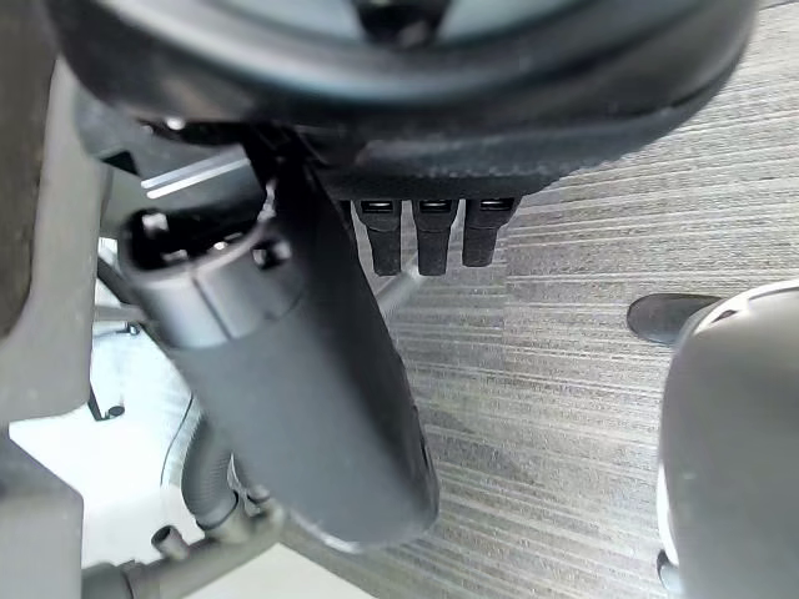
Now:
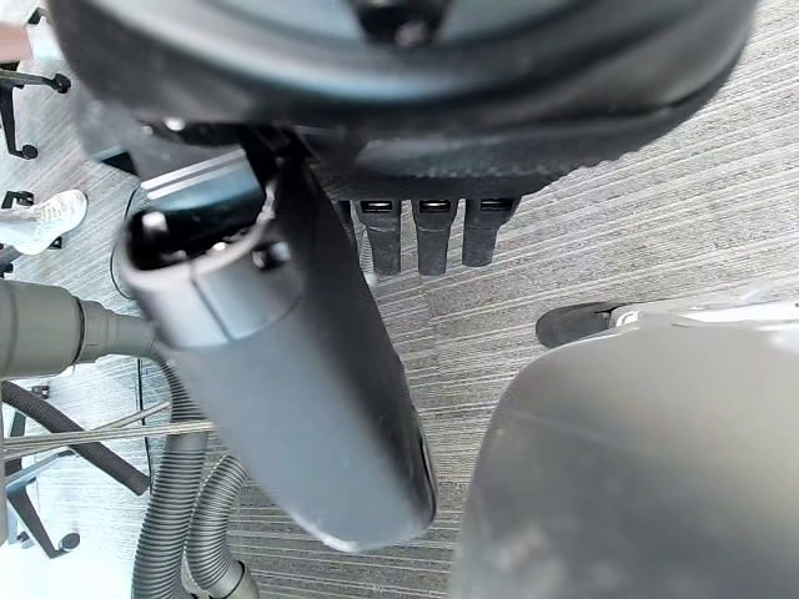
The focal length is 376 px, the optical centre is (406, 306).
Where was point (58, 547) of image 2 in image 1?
[104, 414]
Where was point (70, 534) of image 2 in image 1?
[116, 407]
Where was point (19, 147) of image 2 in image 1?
hidden
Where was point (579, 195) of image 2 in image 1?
[720, 170]
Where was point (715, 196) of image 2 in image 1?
out of view
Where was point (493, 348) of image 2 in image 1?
[568, 323]
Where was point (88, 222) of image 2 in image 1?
hidden
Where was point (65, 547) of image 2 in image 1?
[111, 414]
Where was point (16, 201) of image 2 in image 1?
hidden
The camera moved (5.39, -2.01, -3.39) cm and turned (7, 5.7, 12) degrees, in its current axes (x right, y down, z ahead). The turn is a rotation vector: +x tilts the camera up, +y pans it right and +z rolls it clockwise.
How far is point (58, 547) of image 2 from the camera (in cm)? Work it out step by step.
Same point in image 1: (104, 414)
Lens distortion: too large to triangulate
Estimated depth ≈ 111.6 cm
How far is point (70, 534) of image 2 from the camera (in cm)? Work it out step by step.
Same point in image 1: (116, 407)
Lens distortion: small
Without the rotation = (116, 407) rotated by (-7, -5.7, -12) degrees = (70, 542)
Shift in y = 542 - 534 = 8 px, too small to triangulate
Estimated depth ≈ 112.2 cm
